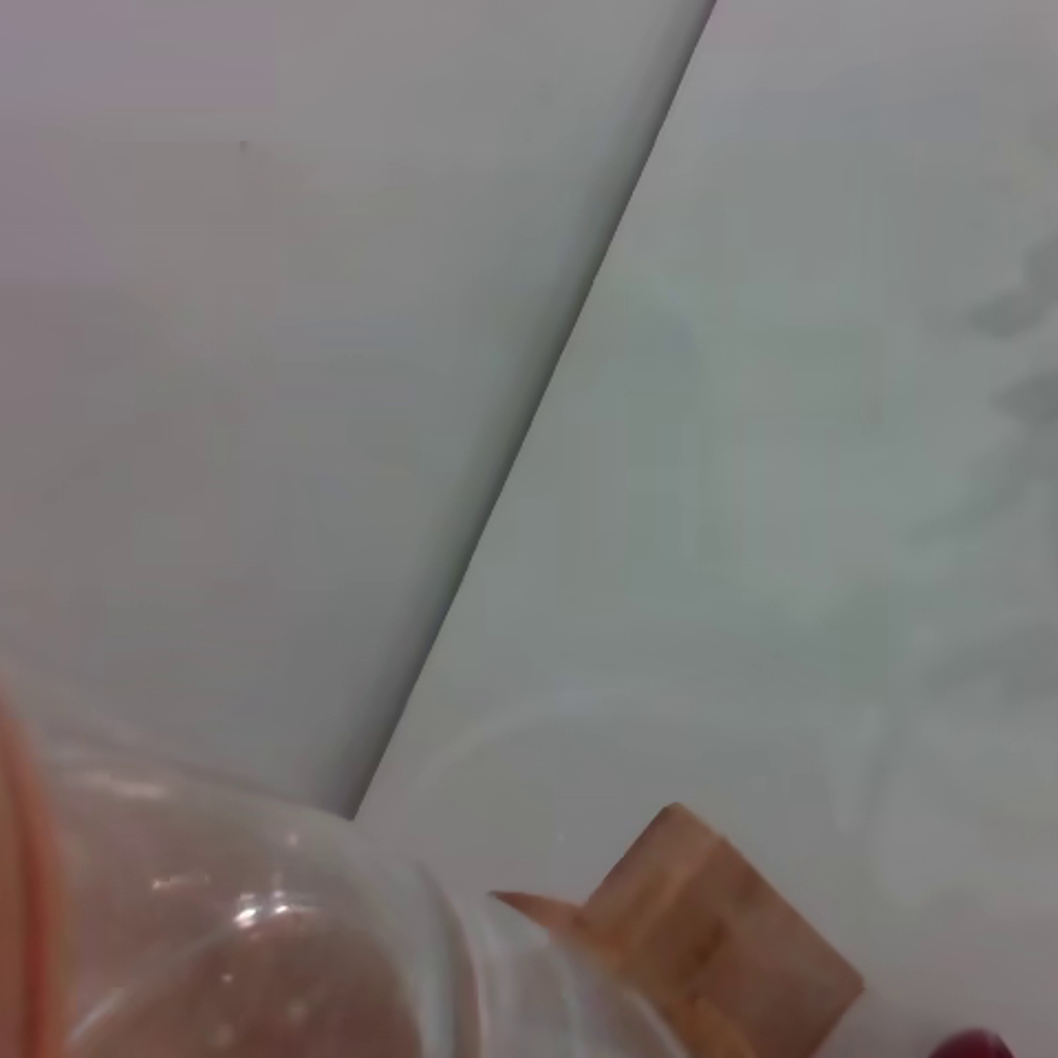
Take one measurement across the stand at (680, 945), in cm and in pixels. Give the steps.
True size ≈ 3.2 cm
Endpoints: (642, 993), (748, 861)
Size in pixels = √((748 - 642)² + (993 - 861)²) = 169 px
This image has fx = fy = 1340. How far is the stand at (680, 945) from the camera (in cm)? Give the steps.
Distance = focal length × true size / size in pixels = 1340 × 3.2 / 169 = 25.4 cm
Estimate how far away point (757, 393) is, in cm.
46.9
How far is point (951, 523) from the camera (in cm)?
41.9
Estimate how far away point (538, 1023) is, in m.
0.227
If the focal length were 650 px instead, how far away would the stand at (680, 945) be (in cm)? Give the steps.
Distance = focal length × true size / size in pixels = 650 × 3.2 / 169 = 12.3 cm
